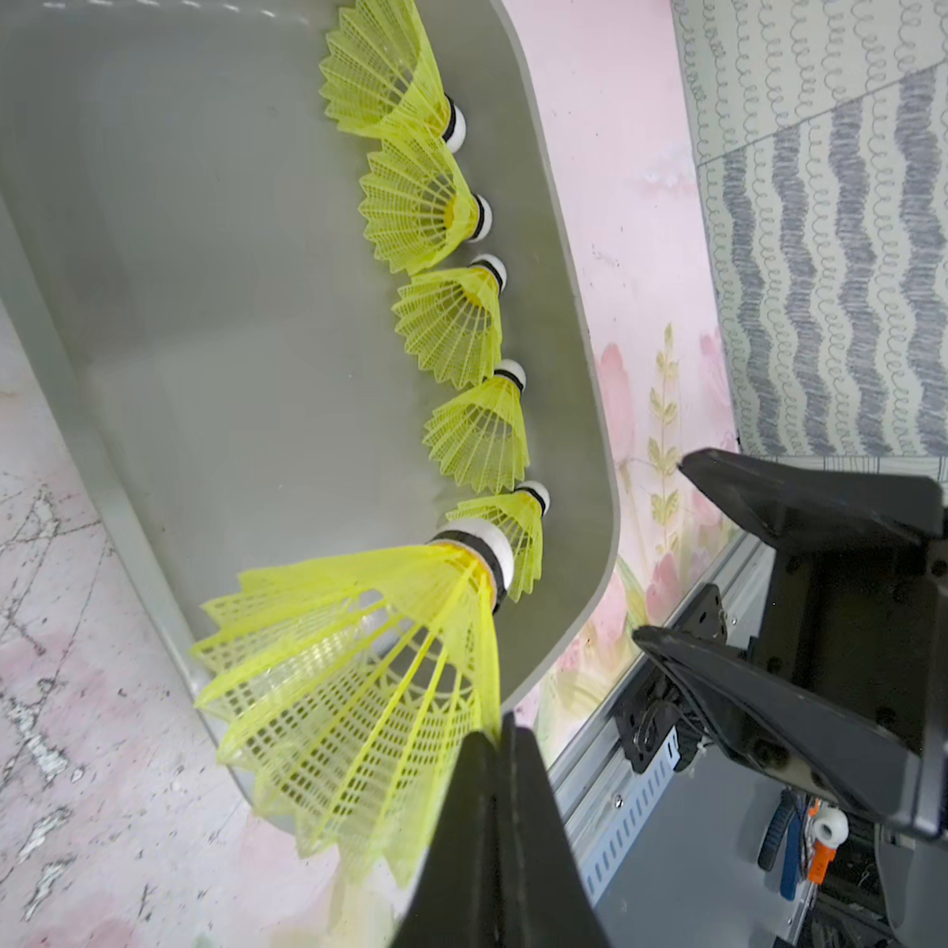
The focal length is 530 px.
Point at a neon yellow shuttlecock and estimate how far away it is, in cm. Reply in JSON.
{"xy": [446, 310], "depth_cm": 30.8}
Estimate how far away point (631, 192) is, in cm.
47.9
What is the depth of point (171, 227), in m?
0.226
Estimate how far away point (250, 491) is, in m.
0.249
